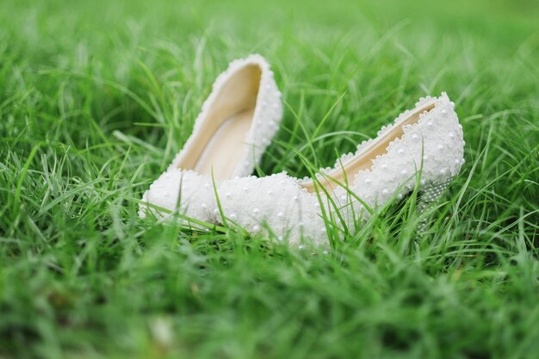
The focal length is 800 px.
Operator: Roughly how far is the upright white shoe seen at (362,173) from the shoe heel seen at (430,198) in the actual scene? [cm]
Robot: ~6.8 cm
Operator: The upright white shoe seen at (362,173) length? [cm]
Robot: ~22.8 cm
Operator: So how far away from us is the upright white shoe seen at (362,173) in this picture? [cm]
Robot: ~71.4 cm
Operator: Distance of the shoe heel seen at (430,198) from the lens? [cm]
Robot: ~72.5 cm
